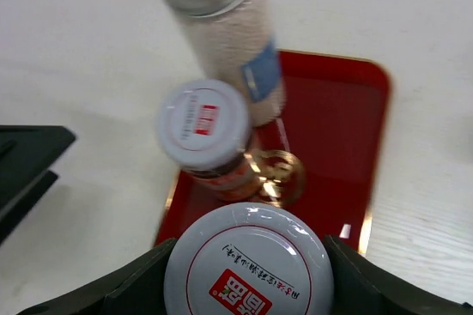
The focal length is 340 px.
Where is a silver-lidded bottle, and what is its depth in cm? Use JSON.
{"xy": [226, 26], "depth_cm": 19.4}
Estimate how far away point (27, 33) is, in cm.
40.0
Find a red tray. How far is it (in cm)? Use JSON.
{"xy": [333, 117], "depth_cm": 30.8}
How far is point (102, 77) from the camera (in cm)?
36.4
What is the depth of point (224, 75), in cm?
23.7
